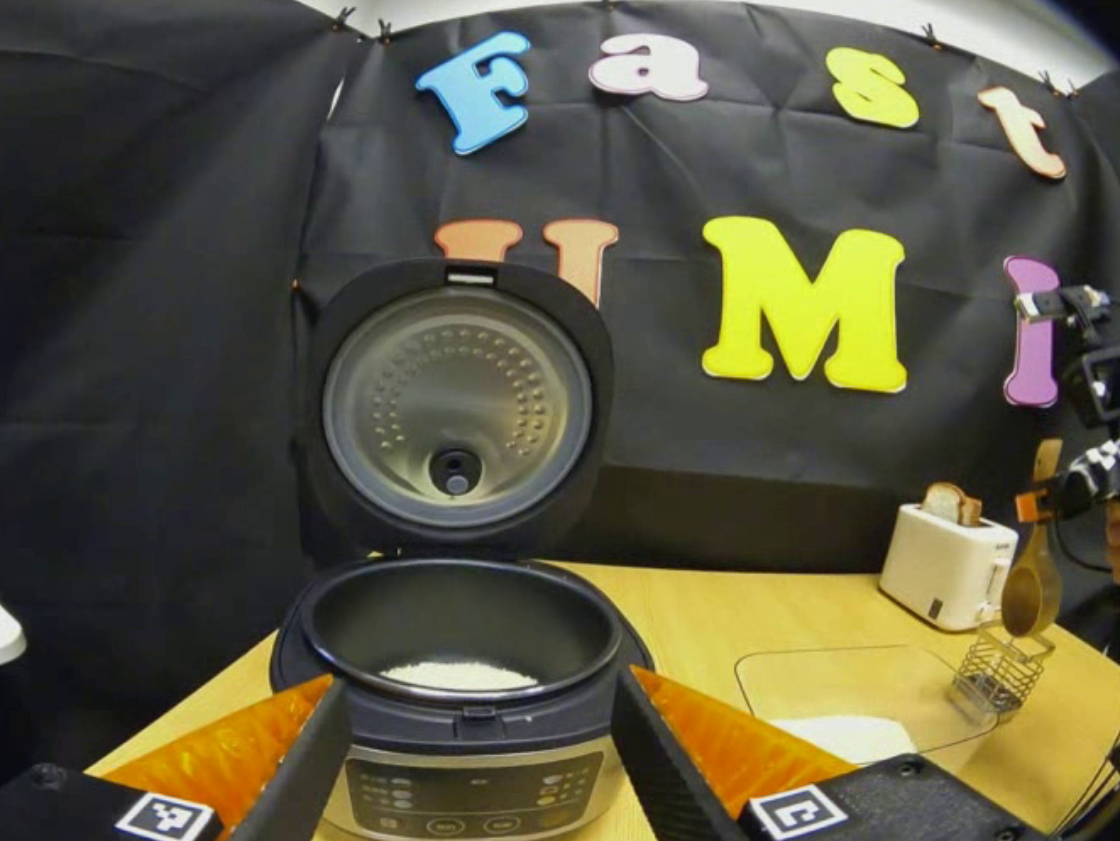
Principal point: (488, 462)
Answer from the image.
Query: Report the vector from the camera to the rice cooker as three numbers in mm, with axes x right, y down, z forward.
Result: [4, 145, 191]
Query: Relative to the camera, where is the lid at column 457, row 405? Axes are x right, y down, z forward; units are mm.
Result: [-21, -44, 385]
